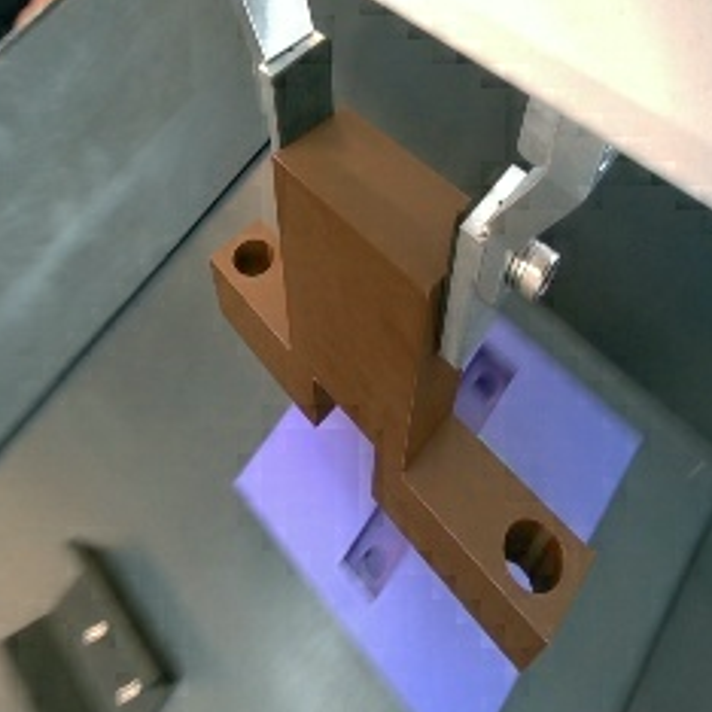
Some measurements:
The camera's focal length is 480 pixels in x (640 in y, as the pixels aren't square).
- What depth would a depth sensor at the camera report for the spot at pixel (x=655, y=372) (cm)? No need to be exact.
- Around 42 cm.
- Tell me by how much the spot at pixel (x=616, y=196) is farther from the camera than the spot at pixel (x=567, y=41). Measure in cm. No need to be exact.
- About 31 cm further away.
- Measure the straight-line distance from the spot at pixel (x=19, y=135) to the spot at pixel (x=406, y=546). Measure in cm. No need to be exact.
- Best guess: 47 cm.
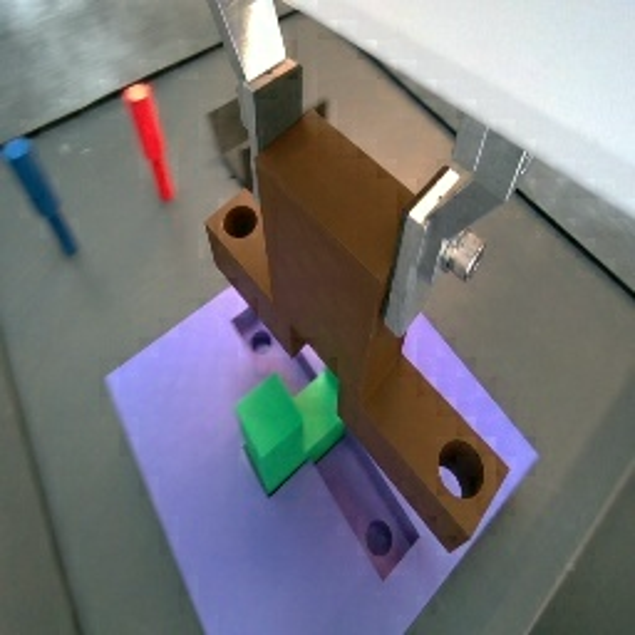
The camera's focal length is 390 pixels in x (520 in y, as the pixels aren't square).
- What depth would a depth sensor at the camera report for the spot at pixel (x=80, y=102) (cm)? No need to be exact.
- Around 51 cm.
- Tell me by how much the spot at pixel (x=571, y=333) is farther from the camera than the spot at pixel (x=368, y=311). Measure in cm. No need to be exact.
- About 24 cm further away.
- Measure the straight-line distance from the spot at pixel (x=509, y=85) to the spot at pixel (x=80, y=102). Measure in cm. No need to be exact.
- Best guess: 60 cm.
